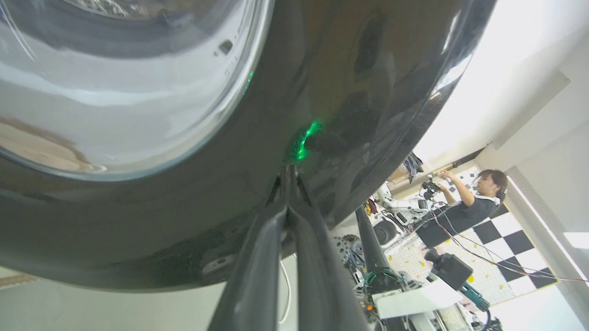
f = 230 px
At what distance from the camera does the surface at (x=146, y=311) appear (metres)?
The depth is 0.504 m.
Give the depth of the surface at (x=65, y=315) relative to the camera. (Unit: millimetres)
Somewhere near 382 mm.
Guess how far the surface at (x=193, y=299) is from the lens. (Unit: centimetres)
It's about 61.6 cm away.
